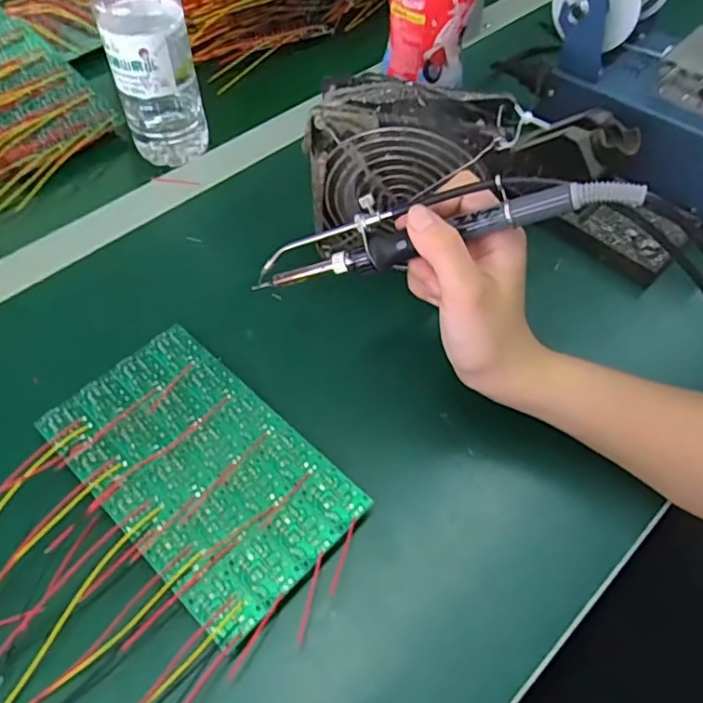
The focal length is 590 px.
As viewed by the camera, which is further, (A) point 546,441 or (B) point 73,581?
(A) point 546,441

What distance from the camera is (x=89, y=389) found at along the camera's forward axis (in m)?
0.356

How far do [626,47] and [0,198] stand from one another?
1.721 ft

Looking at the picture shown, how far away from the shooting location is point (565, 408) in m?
0.315

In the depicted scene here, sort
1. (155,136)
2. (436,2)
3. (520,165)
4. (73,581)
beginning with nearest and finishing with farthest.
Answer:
(73,581) → (436,2) → (520,165) → (155,136)

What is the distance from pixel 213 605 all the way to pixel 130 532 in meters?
0.061

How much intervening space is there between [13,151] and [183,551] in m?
0.393

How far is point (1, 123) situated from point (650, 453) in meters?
0.566

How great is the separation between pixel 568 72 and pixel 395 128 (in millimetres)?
199

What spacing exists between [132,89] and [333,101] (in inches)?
7.71

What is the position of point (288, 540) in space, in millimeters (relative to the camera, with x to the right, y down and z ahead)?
(-33, 98, 305)

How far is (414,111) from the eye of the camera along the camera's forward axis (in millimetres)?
342

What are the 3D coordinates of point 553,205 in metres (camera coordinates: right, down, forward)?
(0.098, -0.071, 0.284)

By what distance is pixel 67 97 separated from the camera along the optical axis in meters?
0.532

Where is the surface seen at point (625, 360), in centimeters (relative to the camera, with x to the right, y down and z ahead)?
(23.1, 0.7, 49.4)

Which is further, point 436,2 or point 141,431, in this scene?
point 436,2

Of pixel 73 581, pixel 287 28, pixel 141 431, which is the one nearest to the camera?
pixel 73 581

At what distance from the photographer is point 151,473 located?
1.068 feet

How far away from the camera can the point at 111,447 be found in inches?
13.17

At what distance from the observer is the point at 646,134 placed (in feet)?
1.382

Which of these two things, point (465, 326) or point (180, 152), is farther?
point (180, 152)

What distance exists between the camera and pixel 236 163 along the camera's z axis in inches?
19.47

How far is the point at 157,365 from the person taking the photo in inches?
14.42
